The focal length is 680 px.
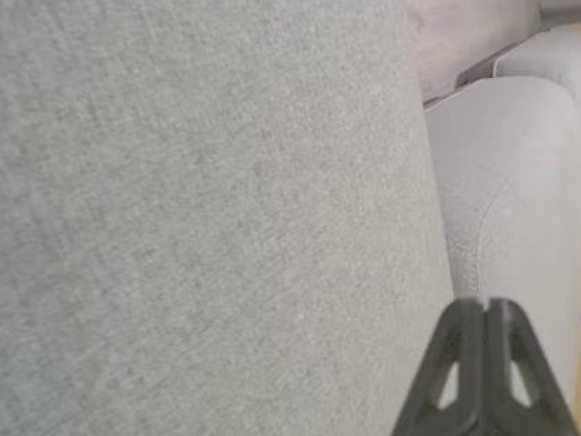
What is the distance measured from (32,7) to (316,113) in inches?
4.50

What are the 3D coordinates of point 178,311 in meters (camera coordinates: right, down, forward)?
(-0.026, 0.023, 0.177)

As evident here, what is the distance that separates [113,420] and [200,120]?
0.078 m

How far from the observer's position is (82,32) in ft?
0.524

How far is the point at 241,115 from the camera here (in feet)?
0.679

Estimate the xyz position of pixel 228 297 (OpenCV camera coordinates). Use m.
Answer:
(-0.016, 0.022, 0.194)

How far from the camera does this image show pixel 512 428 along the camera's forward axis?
0.071m

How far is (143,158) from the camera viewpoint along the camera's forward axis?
0.171 metres

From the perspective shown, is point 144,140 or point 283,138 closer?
point 144,140

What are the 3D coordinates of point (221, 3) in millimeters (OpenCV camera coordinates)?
(-18, -59, 203)

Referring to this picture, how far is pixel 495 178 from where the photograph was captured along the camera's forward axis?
766 mm

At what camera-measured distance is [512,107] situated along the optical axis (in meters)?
1.142

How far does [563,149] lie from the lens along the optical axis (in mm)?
1167

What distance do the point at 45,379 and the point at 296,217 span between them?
102 millimetres

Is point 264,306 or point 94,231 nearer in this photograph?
point 94,231

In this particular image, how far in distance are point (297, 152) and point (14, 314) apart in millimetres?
115

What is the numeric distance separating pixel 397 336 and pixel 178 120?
0.517 feet

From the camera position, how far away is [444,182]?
71.8cm

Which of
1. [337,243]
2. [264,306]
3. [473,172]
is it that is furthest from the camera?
[473,172]

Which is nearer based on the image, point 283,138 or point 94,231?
point 94,231

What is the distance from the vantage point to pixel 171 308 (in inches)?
6.87

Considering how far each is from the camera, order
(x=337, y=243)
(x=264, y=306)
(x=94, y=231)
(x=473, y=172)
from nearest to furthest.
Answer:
(x=94, y=231) < (x=264, y=306) < (x=337, y=243) < (x=473, y=172)

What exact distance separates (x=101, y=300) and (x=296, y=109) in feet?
0.339
